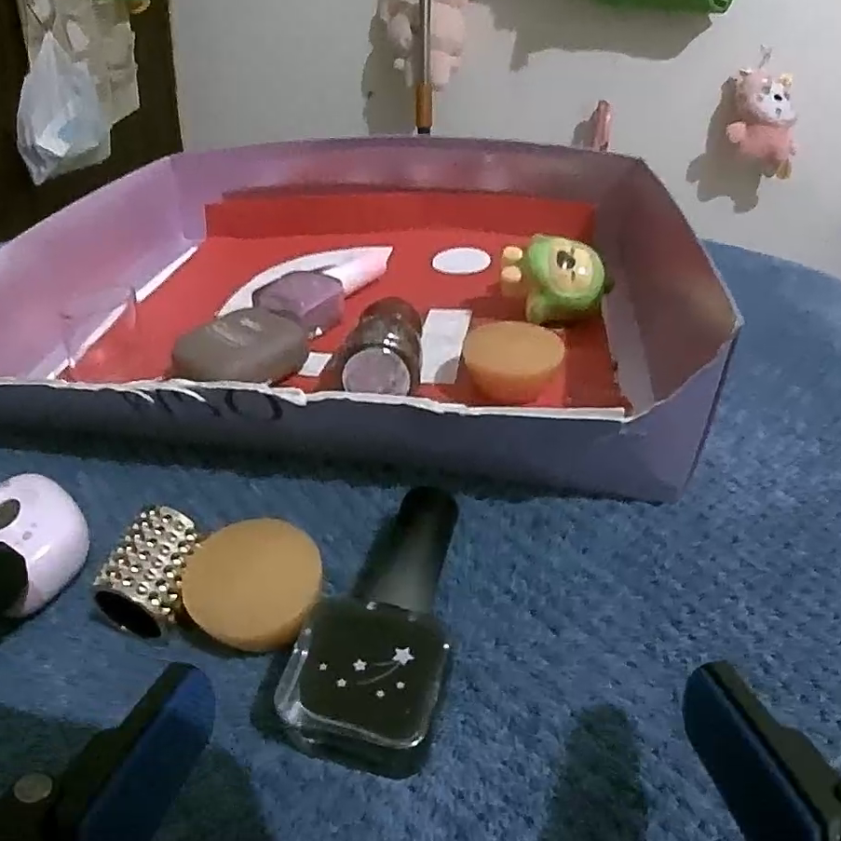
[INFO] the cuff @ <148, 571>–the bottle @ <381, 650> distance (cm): 6.5
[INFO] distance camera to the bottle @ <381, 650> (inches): 4.7
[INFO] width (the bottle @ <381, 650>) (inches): 1.2
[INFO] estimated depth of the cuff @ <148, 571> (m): 0.131
